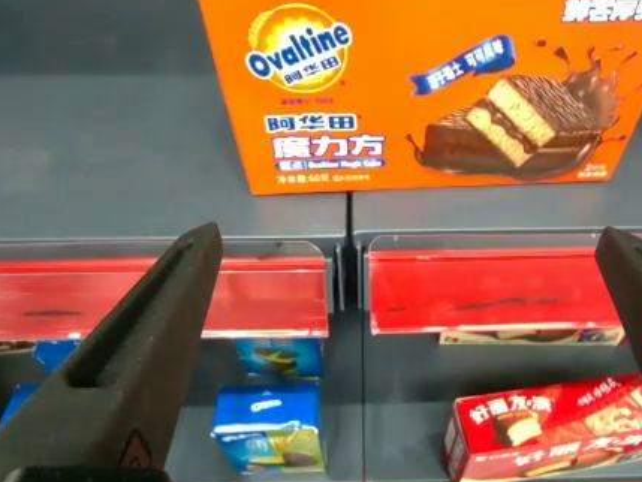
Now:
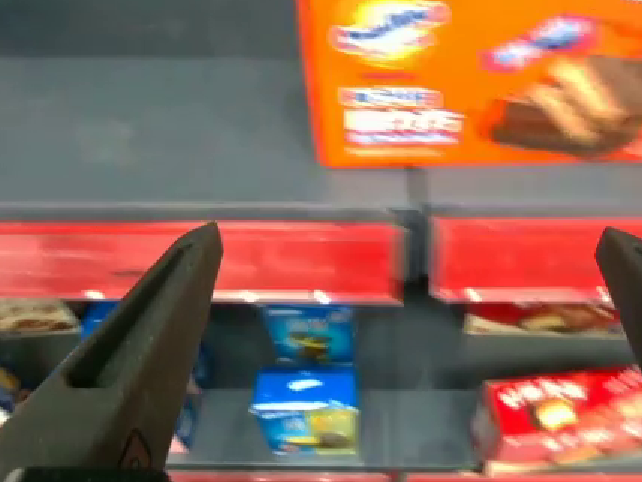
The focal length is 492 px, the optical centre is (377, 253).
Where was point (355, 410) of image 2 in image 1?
[316, 430]
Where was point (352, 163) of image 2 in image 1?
[279, 190]
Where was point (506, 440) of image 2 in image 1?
[473, 456]
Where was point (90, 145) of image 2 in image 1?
[7, 174]
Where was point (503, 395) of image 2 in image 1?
[471, 412]
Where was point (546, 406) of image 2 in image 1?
[514, 421]
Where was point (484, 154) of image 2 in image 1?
[416, 179]
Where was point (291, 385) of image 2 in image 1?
[251, 406]
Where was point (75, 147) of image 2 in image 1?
out of view
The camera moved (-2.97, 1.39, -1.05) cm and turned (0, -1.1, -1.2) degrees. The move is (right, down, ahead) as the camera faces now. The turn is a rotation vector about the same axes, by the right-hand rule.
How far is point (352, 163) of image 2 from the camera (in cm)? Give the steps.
In image 1: (279, 190)
Lens distortion: small
Without the rotation = (279, 190) rotated by (0, 1.1, 1.2) degrees = (290, 188)
Shift in x = 290 - 352 = -62 px
Pixels from centre = 290 - 377 = -87 px
Depth = (focal length · move right - pixels from centre · move ahead) / shift = (492 · (-2.97) - (-87) · (-1.05)) / (-62) = (-1461.24 - 91.35) / (-62) = -1552.59 / (-62) = 25.0 cm
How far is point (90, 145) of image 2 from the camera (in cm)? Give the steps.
In image 1: (7, 174)
Lens distortion: small
Without the rotation = (7, 174) rotated by (0, 1.1, 1.2) degrees = (23, 168)
Shift in x = 23 - 90 = -67 px
Pixels from centre = 23 - 377 = -354 px
Depth = (focal length · move right - pixels from centre · move ahead) / shift = (492 · (-2.97) - (-354) · (-1.05)) / (-67) = (-1461.24 - 371.7) / (-67) = -1832.94 / (-67) = 27.4 cm
